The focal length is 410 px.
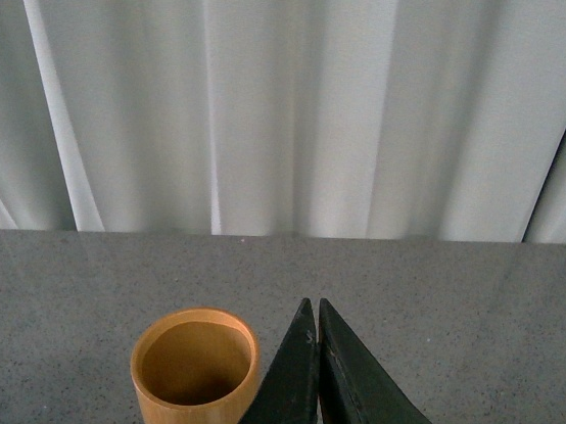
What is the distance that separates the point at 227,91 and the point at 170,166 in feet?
0.511

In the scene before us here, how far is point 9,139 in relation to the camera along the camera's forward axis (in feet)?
1.697

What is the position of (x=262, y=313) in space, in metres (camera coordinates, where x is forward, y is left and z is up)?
(0.465, 0.024, -0.116)

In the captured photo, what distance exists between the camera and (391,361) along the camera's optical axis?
0.412 m

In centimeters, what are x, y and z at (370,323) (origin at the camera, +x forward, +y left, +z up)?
(45.6, -9.8, -12.5)

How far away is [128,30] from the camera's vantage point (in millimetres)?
459

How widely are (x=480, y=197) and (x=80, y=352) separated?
0.533 metres

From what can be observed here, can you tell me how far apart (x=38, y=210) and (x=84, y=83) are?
23.0cm

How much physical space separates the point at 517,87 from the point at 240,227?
39.1 cm

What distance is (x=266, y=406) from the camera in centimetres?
6.6

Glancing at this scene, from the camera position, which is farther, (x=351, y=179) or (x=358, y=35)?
(x=351, y=179)

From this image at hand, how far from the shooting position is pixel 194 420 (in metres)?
0.229

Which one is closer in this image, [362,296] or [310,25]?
[310,25]

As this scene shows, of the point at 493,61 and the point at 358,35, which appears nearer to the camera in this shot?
the point at 358,35

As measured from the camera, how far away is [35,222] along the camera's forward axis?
590 millimetres

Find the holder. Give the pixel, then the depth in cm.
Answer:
(194, 380), 30.9 cm

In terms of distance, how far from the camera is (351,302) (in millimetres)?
482

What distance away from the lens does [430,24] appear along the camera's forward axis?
0.441m
